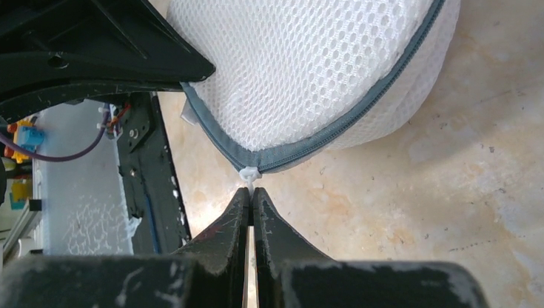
distance camera the spot at column 257, row 44
[inches] Round it. Format: JSON
=> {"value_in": 6}
Looking at this photo, what's the depth of the spot at column 258, row 226? [inches] Round it. Format: JSON
=> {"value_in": 4}
Tell me the distance between the camera and the spot at column 482, row 232. [inches] Round it. Format: JSON
=> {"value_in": 7}
In terms of depth, which comes first from the camera: the spot at column 213, row 84 or the spot at column 354, row 17? Format: JSON
=> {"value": "spot at column 354, row 17"}
If I'm looking through this camera, how far away is the spot at column 132, row 28? [inches] Round it. Format: JSON
=> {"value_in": 7}
